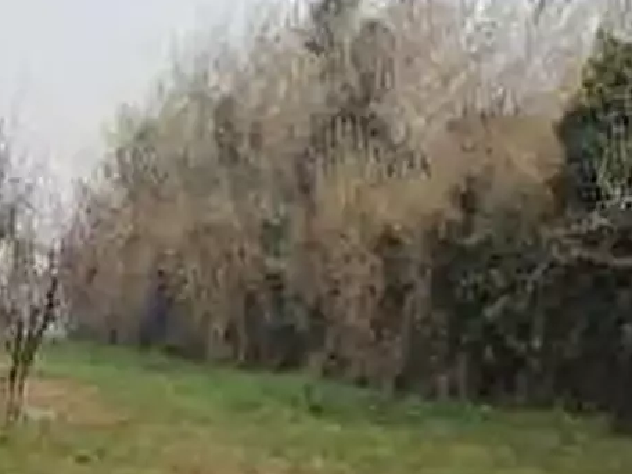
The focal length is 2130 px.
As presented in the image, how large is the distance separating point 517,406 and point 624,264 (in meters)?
5.72

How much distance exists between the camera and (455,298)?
40881mm

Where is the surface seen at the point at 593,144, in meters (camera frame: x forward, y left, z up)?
(34.83, -4.55, 1.51)

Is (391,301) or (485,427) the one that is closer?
(485,427)

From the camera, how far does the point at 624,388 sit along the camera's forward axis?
3491cm

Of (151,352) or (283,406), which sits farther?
(151,352)

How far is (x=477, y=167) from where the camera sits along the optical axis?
39.9 m

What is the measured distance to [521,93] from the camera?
142 ft

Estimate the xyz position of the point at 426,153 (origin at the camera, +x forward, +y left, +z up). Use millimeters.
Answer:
(42863, -2216, 1687)

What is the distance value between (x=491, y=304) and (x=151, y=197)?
22.1 metres

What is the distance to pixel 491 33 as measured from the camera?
4695 centimetres

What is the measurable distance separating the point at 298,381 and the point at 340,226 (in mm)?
3415

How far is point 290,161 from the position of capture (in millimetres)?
52066

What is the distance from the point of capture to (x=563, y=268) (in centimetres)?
3596

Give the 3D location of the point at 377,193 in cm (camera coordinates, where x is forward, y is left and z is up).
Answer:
(4383, -127, 90)

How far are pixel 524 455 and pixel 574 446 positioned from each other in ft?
7.14

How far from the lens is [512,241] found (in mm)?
38451

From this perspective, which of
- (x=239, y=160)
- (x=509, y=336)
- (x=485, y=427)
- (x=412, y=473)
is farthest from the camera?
(x=239, y=160)

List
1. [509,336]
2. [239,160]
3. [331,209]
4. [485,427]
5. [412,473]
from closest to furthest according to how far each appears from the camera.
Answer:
1. [412,473]
2. [485,427]
3. [509,336]
4. [331,209]
5. [239,160]

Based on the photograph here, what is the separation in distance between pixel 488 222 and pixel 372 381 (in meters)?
6.52

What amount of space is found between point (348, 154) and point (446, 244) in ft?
25.2

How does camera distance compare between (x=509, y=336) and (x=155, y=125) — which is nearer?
(x=509, y=336)

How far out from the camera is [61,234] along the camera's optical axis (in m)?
45.8
